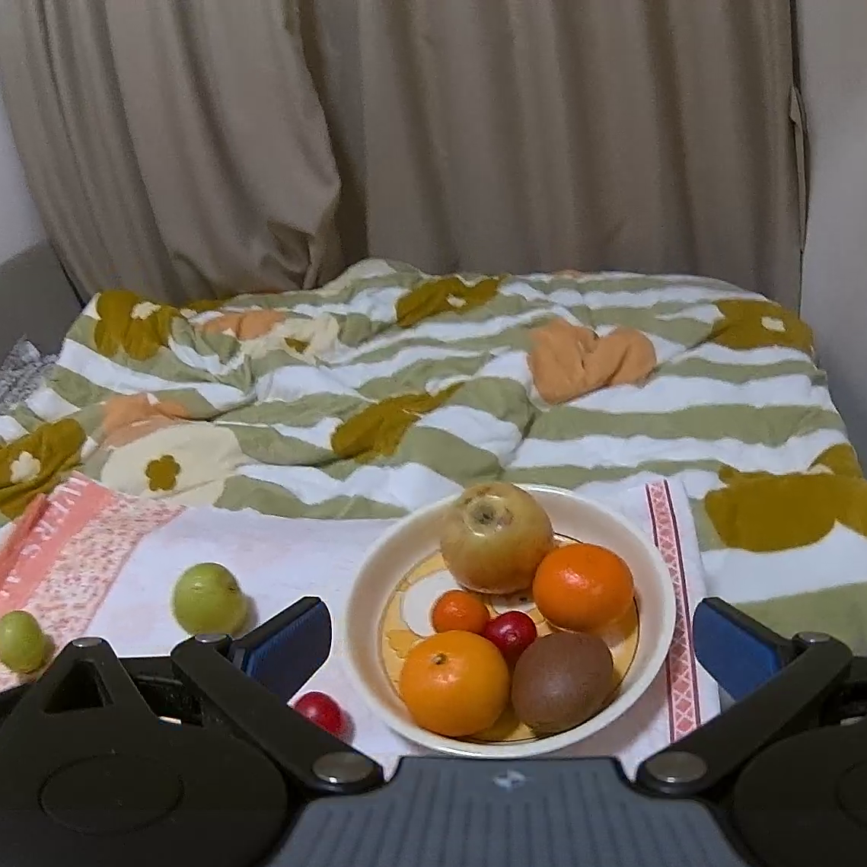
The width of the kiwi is 51 millimetres.
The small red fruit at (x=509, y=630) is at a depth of 307 millimetres.
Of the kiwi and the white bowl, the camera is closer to the kiwi.
